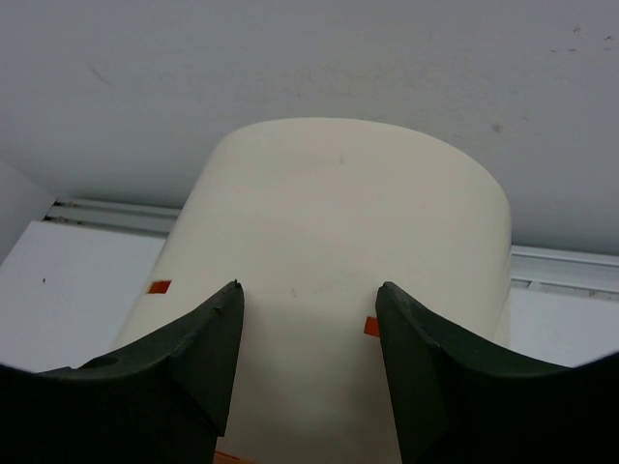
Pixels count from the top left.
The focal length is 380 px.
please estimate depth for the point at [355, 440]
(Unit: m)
0.129 meters from the camera.

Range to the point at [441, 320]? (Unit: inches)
It's about 4.0 inches away.

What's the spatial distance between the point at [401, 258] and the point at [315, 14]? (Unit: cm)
It comes to 21.2 centimeters.

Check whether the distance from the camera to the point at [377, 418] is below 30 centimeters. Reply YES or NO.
YES.

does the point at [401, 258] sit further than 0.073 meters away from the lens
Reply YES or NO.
YES.

